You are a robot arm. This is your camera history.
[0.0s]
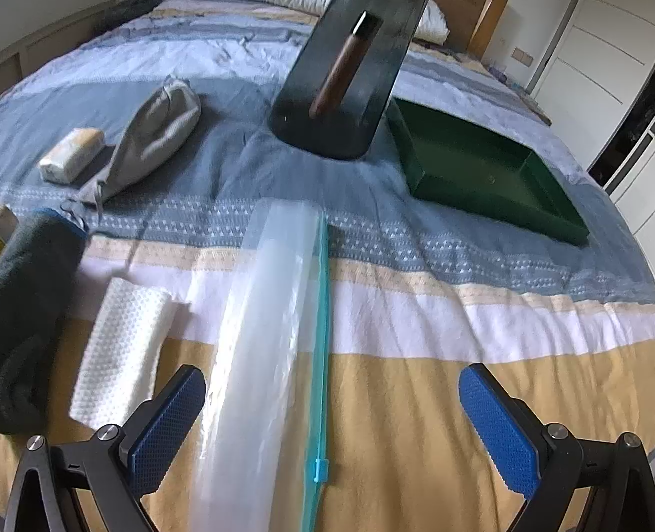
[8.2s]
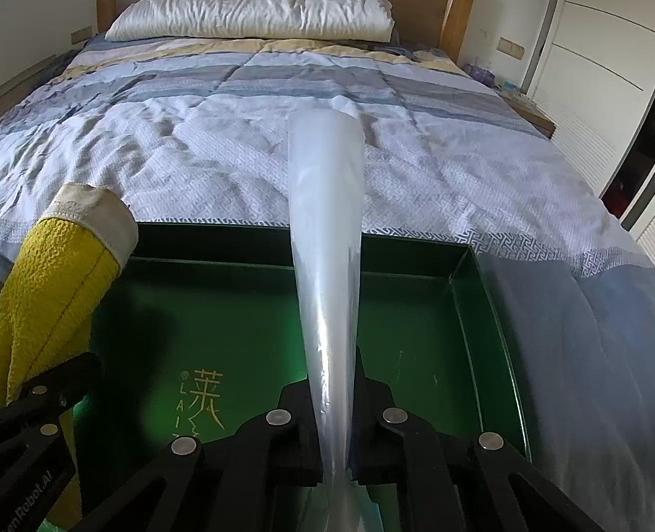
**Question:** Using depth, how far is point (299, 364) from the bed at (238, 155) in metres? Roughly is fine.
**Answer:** 0.21

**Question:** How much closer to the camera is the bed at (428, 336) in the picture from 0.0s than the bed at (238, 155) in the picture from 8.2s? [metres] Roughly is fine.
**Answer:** 0.07

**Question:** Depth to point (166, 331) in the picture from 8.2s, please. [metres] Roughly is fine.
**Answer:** 0.16

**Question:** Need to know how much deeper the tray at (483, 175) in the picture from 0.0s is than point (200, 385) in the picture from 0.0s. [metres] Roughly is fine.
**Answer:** 0.28

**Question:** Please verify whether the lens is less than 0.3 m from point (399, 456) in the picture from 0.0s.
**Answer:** yes

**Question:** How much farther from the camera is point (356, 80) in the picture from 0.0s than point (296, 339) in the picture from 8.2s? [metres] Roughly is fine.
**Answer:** 0.10

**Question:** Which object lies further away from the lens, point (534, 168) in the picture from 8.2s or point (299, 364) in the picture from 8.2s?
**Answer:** point (534, 168) in the picture from 8.2s

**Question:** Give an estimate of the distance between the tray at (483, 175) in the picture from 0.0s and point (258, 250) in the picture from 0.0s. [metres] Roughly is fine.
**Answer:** 0.33

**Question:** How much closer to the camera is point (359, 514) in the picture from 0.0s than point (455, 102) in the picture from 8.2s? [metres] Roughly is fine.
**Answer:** 0.39

